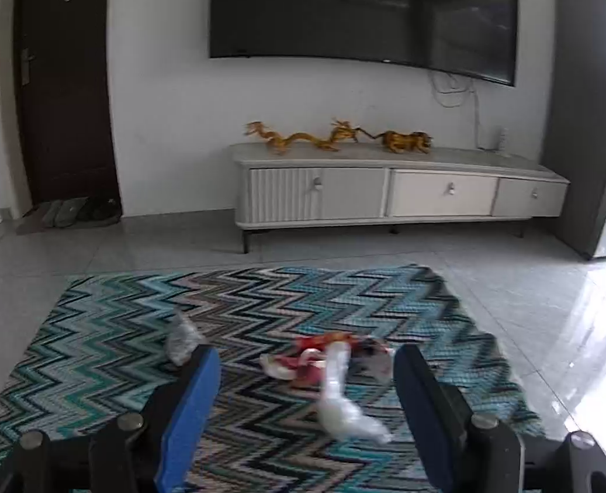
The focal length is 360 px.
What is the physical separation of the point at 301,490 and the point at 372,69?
167.8 cm

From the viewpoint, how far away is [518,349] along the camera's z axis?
1.019m

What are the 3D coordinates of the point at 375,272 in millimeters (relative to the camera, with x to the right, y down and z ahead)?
(106, 38, 519)

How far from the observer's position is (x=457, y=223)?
185.6cm

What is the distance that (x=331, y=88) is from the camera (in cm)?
153.2

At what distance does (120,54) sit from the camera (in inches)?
51.27

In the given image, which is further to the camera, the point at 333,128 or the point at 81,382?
the point at 333,128

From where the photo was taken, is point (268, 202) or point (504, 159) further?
point (504, 159)

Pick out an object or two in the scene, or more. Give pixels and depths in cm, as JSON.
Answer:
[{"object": "zigzag rug", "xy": [107, 330], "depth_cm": 39.0}]

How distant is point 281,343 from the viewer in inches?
15.37

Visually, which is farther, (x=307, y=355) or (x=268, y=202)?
(x=268, y=202)

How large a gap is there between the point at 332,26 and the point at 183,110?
2.486 ft

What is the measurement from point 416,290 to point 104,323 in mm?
418

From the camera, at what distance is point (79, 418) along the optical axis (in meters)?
0.273

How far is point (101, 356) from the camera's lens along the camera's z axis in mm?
351

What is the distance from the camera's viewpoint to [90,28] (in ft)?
5.372

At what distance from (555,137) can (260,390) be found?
227.0 cm

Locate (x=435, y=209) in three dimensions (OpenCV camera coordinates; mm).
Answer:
(622, -175, 1604)
